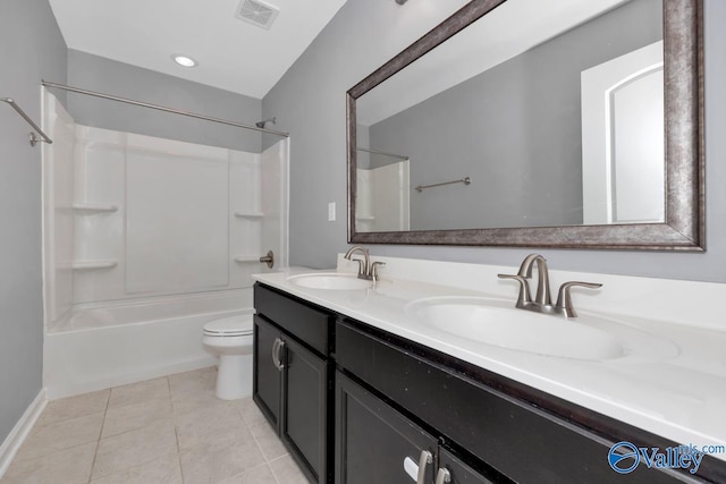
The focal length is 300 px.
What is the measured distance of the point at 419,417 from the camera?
652 millimetres

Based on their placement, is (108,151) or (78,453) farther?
(108,151)

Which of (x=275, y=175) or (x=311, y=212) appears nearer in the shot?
(x=311, y=212)

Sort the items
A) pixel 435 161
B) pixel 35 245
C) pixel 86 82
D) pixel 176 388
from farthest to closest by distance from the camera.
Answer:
pixel 86 82 > pixel 176 388 > pixel 35 245 > pixel 435 161

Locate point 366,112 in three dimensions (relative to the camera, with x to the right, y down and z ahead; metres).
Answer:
(0.02, -0.71, 1.64)

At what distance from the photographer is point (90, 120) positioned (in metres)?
2.34

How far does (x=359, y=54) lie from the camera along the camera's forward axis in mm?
1700

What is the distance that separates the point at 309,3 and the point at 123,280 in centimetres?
249

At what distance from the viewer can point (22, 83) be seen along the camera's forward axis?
4.77ft

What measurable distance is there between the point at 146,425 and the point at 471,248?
5.89 ft

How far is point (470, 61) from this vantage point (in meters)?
1.15

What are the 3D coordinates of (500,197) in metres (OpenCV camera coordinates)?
(0.48, -0.16, 1.05)

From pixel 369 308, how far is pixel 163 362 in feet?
6.46

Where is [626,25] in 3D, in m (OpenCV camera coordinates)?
(0.69, -0.56, 0.78)

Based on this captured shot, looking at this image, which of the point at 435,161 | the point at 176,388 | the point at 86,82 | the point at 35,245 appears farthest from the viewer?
the point at 86,82

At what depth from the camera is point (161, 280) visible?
262 centimetres

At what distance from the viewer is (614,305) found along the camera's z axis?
0.77 metres

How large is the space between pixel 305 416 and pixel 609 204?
1.18m

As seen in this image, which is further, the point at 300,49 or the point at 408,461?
the point at 300,49

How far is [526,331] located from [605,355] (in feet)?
0.62

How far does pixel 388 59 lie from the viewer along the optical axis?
1501 millimetres

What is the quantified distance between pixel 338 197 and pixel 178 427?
148 centimetres

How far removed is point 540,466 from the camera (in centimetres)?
44
